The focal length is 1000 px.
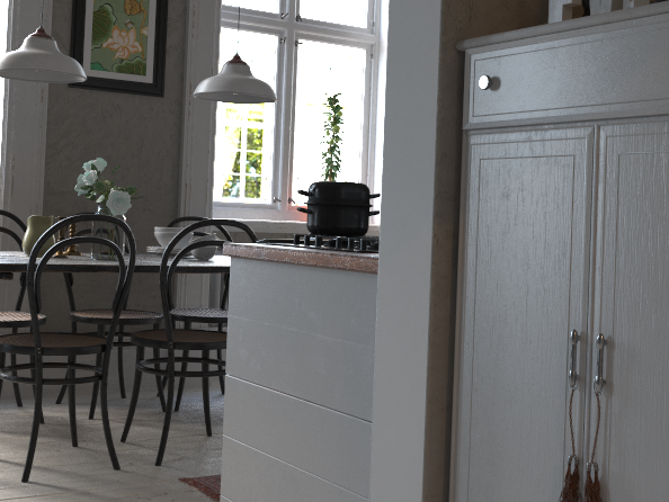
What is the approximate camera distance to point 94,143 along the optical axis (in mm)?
5030

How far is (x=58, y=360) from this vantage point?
16.3ft

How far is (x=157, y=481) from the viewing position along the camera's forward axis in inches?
137

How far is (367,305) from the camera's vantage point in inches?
86.7

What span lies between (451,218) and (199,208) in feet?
11.6

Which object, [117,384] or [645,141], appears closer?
[645,141]

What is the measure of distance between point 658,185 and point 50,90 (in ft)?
12.8

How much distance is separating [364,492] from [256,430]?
0.48 meters

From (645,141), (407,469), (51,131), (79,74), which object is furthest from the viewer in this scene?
(51,131)

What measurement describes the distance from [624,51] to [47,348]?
244cm

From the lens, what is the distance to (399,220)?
2.03 meters

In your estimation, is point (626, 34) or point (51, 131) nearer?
point (626, 34)

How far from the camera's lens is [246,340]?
8.70ft

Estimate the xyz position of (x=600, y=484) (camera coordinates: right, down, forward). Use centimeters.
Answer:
(43, 38, 166)

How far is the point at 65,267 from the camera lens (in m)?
3.62

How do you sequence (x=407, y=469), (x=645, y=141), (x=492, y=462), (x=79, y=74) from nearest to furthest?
1. (x=645, y=141)
2. (x=492, y=462)
3. (x=407, y=469)
4. (x=79, y=74)

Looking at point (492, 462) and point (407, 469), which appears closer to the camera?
point (492, 462)

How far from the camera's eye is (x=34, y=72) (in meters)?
4.08

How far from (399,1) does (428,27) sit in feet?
0.39

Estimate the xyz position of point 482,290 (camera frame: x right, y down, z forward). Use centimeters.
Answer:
(28, 7, 189)

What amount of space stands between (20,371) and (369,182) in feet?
8.57

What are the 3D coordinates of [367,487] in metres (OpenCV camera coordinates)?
(0.07, 0.51, 2.19)

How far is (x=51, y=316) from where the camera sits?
4956 mm
